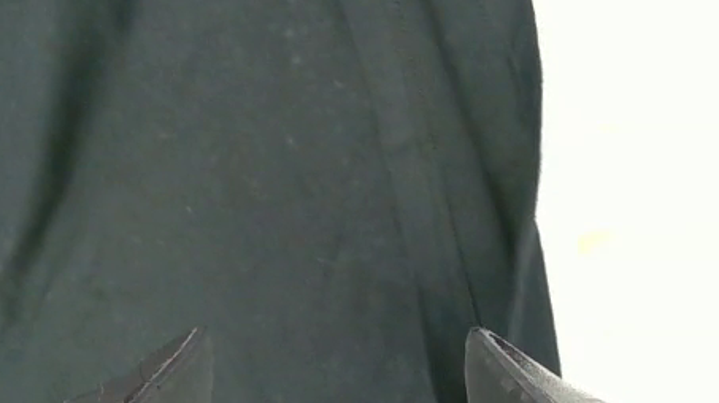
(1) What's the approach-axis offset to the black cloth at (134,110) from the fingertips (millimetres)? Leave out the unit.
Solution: 124
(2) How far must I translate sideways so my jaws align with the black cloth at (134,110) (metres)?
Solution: left 0.081
